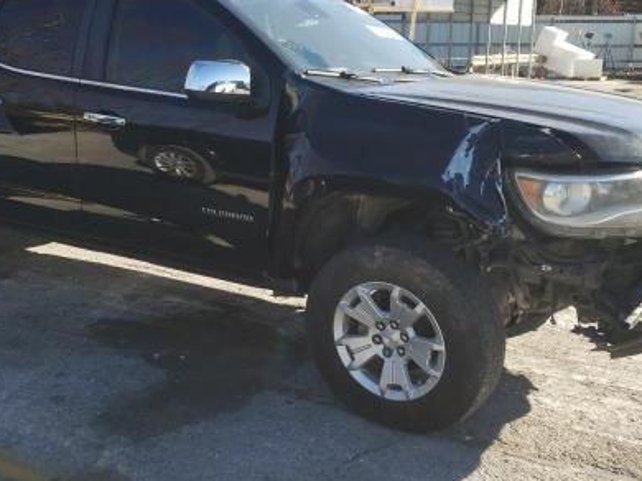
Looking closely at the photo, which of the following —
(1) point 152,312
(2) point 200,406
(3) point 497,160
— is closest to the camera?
(3) point 497,160

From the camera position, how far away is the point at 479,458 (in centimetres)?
352

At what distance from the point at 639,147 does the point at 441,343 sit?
1.10m

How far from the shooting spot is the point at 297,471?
3.34m

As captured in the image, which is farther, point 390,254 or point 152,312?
point 152,312

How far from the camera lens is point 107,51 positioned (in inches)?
171

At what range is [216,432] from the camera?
3.62 m

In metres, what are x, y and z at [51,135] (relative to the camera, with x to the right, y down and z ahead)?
(-1.53, -0.59, 4.52)

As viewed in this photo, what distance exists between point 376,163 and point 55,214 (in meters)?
2.17

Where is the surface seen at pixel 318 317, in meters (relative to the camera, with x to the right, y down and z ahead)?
(-0.01, 0.34, 3.72)

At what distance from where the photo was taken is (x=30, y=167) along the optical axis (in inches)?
185

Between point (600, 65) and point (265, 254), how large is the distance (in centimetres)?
3034

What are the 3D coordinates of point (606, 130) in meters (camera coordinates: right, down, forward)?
(1.11, -0.43, 3.31)

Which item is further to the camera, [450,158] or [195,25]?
[195,25]

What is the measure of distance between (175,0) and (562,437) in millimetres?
2816

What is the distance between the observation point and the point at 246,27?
392 centimetres

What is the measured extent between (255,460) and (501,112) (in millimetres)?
1744

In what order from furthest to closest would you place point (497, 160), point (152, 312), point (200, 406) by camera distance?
point (152, 312), point (200, 406), point (497, 160)

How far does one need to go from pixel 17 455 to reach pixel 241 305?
209cm

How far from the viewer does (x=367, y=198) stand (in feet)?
12.0

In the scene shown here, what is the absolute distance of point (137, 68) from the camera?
4.25 meters

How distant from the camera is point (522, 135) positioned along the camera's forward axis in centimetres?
324

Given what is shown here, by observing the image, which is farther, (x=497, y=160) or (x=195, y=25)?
(x=195, y=25)
